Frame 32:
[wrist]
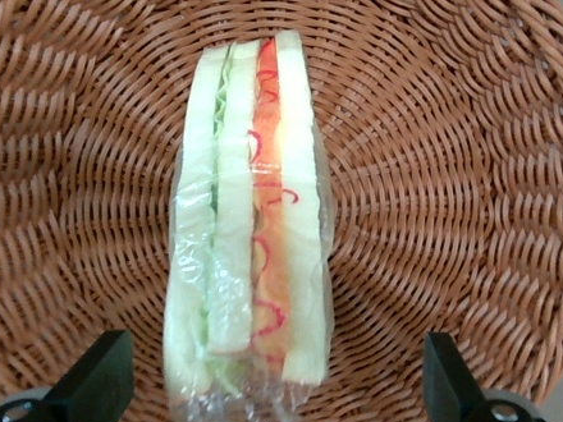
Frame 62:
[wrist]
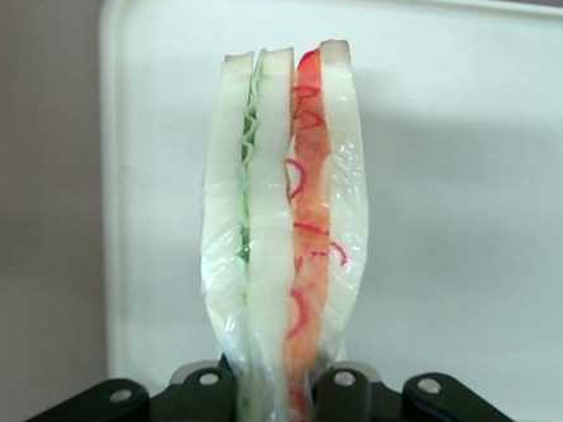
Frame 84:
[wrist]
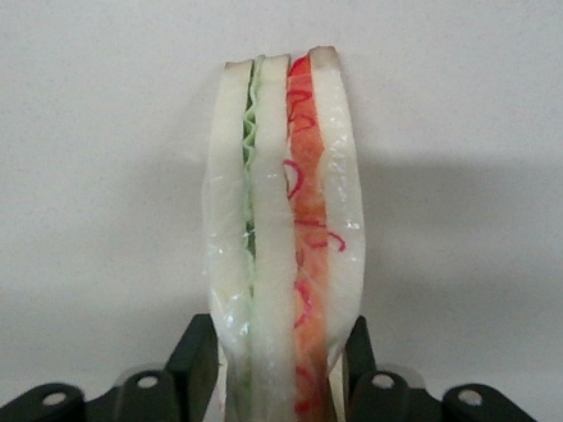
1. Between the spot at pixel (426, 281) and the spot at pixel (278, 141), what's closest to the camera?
the spot at pixel (278, 141)
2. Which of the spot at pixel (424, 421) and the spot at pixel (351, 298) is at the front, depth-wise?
the spot at pixel (424, 421)
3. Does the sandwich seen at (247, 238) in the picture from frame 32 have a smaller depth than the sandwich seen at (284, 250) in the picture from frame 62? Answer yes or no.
no
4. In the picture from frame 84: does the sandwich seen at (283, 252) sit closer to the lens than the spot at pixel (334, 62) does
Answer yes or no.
yes
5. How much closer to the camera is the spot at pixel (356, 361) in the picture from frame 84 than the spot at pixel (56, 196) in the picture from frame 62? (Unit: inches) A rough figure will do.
6 inches
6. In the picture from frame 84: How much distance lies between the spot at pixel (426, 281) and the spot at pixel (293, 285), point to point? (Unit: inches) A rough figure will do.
4 inches
